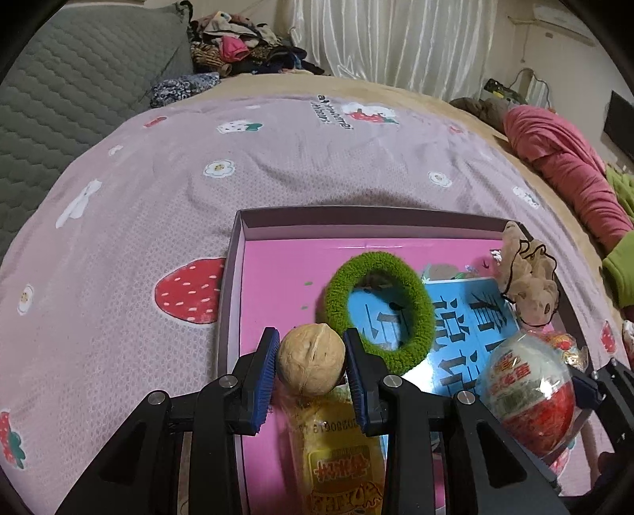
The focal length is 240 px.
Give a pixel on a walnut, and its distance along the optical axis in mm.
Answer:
[310, 365], 96 mm

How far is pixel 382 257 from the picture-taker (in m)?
0.159

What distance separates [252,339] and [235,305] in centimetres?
2.3

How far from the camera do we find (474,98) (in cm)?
184.7

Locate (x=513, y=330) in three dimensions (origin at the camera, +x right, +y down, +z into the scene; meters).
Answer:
(0.173, 0.052, 0.154)

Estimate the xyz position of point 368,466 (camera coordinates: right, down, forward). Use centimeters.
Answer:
(2.4, 8.5, 8.0)

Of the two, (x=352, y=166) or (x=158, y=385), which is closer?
(x=158, y=385)

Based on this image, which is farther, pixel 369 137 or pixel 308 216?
pixel 369 137

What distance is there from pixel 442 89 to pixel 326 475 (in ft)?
9.875

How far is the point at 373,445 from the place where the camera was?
3.40 inches

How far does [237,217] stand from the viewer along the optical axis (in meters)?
0.164

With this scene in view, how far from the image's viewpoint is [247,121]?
34.6 centimetres

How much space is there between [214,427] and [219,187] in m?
0.221

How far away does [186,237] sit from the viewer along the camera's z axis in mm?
185

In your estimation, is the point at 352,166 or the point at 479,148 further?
the point at 479,148

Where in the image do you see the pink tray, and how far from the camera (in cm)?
(277, 273), 17.2 cm

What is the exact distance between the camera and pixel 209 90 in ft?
2.317

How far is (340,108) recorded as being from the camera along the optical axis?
448 millimetres

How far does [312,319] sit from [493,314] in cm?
15.4
